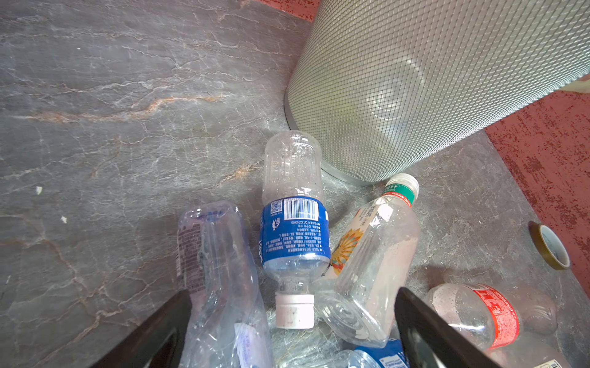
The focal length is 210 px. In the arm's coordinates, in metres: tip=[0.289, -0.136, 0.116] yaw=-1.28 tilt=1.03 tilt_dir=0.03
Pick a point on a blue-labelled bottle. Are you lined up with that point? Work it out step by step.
Blue-labelled bottle: pixel (293, 246)
Spot straight below the gripper: (256, 304)
Offset right in the image ≈ 0.024 m
Offset up in the image ≈ 0.037 m
Image right, in the arm's axes = (cos(yaw), sin(yaw)) = (cos(-1.28), sin(-1.28)) = (0.287, -0.958)
Image up, in the arm's axes = (-sin(yaw), cos(yaw)) = (0.958, 0.287)
Move = offset right · image right + offset up · image up = 0.024 · (0.287, -0.958) + 0.037 · (0.958, 0.287) = (0.042, -0.012) m
New position = tip + move = (0.289, -0.136) + (0.042, -0.012) = (0.331, -0.148) m
Distance to move = √(0.042² + (-0.012)²) = 0.044 m
Lined up (within 0.02 m)? 0.044 ≥ 0.02, so no
